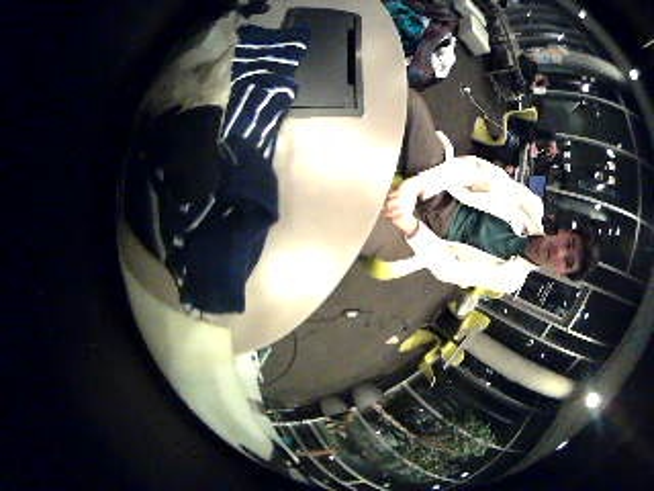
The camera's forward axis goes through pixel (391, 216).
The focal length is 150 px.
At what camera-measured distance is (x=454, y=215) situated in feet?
1.92

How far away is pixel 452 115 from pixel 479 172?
132.1cm

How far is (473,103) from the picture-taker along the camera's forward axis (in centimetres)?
161.4

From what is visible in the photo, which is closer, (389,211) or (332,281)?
(332,281)

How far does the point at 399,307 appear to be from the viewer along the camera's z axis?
5.344 ft

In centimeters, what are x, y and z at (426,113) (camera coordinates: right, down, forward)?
(10.8, -32.9, 42.9)

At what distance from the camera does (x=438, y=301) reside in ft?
7.23

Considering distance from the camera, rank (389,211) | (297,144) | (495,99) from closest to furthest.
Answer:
(297,144), (389,211), (495,99)

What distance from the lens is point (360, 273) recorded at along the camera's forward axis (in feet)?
3.92

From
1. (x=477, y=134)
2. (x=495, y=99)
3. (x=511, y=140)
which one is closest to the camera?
(x=511, y=140)

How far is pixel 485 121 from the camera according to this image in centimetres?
180.3

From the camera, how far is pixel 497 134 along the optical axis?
180.7 centimetres

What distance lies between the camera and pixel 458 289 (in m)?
2.60

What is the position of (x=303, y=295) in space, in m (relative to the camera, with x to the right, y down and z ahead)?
(-0.144, 0.129, 0.209)

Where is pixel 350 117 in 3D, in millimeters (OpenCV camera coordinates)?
(-60, -142, 193)

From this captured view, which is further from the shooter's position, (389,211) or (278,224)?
(389,211)

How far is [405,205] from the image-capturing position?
1.528 ft

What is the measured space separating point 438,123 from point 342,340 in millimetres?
2352

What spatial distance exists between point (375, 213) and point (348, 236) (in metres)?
0.06

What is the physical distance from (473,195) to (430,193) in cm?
18.7

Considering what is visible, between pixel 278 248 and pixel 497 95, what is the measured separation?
3727 mm

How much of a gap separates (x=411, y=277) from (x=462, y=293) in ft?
6.59

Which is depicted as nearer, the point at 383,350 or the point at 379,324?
the point at 379,324
